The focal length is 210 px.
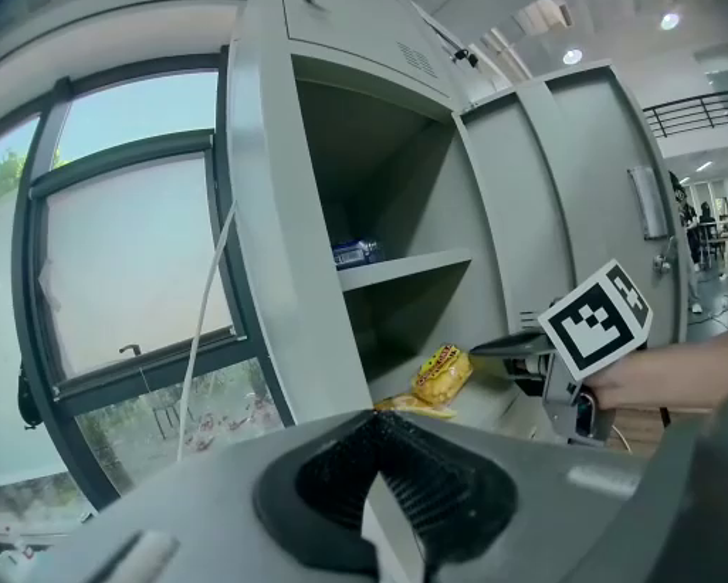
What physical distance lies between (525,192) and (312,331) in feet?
1.02

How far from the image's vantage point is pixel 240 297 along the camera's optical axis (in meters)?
0.68

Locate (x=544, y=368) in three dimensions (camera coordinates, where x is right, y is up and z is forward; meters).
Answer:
(0.168, -0.070, 0.154)

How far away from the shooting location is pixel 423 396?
0.27 meters

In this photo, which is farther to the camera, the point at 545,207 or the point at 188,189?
the point at 188,189

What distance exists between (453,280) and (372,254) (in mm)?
151

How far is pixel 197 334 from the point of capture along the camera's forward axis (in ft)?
1.33

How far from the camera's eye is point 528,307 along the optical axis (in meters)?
0.26

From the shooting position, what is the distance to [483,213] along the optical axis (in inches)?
11.32

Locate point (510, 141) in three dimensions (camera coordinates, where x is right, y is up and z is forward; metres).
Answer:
(0.197, 0.212, 0.227)

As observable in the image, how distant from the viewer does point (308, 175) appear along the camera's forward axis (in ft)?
0.44

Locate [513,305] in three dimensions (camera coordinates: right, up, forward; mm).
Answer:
(218, -18, 273)

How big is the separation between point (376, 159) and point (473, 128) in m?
0.21

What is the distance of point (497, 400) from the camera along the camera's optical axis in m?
0.25

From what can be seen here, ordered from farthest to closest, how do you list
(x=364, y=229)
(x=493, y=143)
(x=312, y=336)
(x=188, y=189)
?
(x=188, y=189)
(x=364, y=229)
(x=493, y=143)
(x=312, y=336)

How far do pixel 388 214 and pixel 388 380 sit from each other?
14.18 inches

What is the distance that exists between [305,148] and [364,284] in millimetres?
129

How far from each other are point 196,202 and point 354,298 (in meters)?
0.72

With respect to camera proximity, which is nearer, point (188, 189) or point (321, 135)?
point (321, 135)

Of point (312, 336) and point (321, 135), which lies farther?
point (321, 135)

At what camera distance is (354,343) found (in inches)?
5.44

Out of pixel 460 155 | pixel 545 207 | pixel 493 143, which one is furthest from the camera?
pixel 460 155

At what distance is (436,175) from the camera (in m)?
0.34
